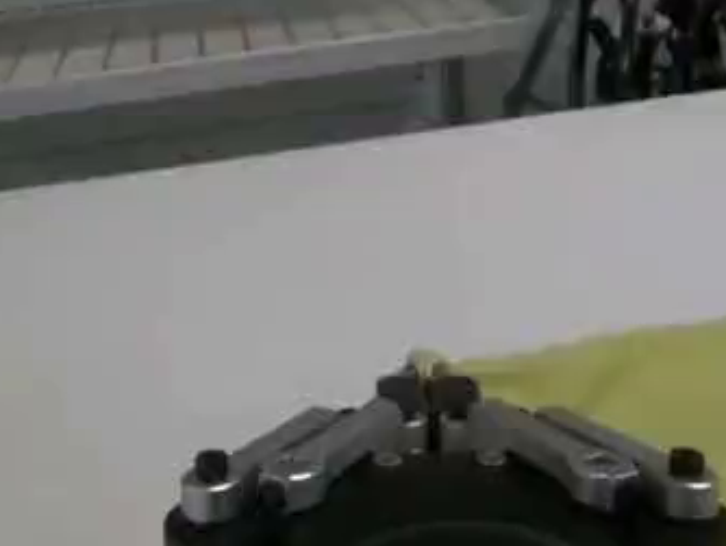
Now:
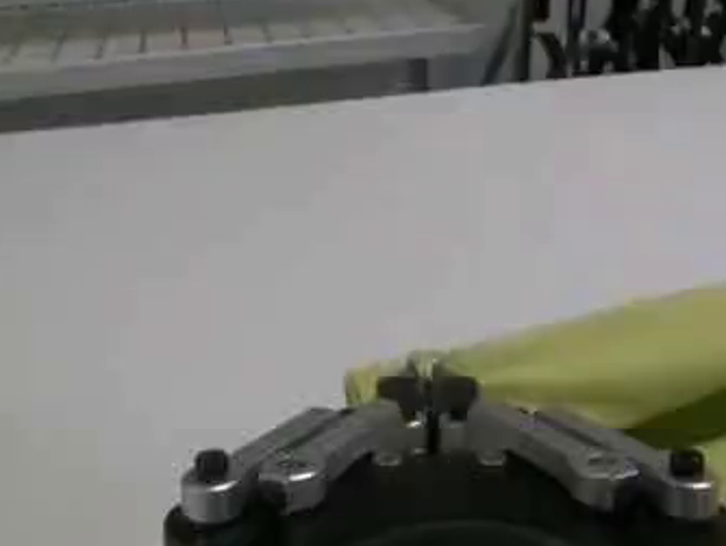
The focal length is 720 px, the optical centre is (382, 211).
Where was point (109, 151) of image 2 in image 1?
[102, 218]
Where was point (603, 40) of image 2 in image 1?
[660, 25]
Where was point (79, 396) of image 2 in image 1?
out of view
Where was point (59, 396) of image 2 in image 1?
out of view
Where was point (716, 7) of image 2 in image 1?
out of view
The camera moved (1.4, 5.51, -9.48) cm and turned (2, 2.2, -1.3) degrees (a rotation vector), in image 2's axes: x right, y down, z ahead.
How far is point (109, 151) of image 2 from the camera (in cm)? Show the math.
Same point in image 1: (102, 218)
Lens distortion: small
Corrected for the turn = (102, 218) rotated by (-2, -2.2, 1.3) degrees = (69, 237)
Disparity in y = 237 - 151 = 86 px
Pixels from centre = 237 - 211 = 26 px
Depth = (focal length * move down - pixels from centre * move ahead) / disparity = (720 * 5.51 - 26 * (-9.48)) / 86 = (3967.2 - (-246.48)) / 86 = 4213.68 / 86 = 49.0 cm
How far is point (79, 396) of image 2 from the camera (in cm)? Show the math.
Same point in image 1: out of view, so can't triangulate
Depth by eye ~ 26.7 cm
